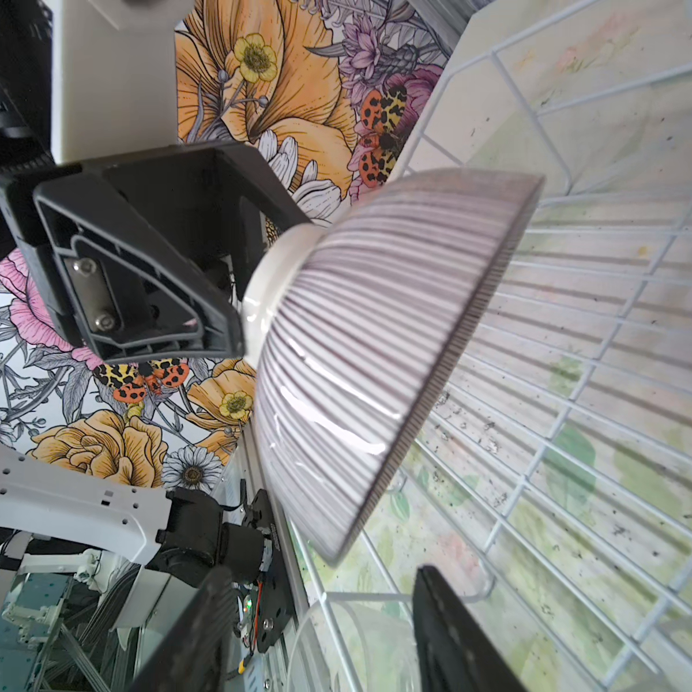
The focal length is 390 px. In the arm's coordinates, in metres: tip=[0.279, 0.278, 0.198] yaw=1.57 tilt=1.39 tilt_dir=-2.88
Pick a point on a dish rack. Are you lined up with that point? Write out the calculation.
Dish rack: pixel (638, 488)
Where the gripper would land, going straight down: (666, 666)
Offset right in the picture ≈ 0.026 m (measured in the arm's xy plane; from this camera angle, the point appears left of the landing spot)
Offset up in the picture ≈ 0.068 m
Picture right, in the arm's axes = (cos(yaw), sin(yaw)) = (cos(1.57), sin(1.57)) = (0.001, 1.000)
Picture up, in the arm's axes = (-sin(yaw), cos(yaw)) = (-1.000, 0.001)
Move = offset right · picture right + offset up · picture up = 0.026 · (0.001, 1.000) + 0.068 · (-1.000, 0.001) = (-0.068, 0.026) m
Target = tip + move = (0.279, 0.278) + (-0.068, 0.026) = (0.211, 0.304) m
Distance to move = √((-0.068)² + 0.026²) = 0.073 m
Lined up (within 0.02 m)? 0.073 ≥ 0.02, so no
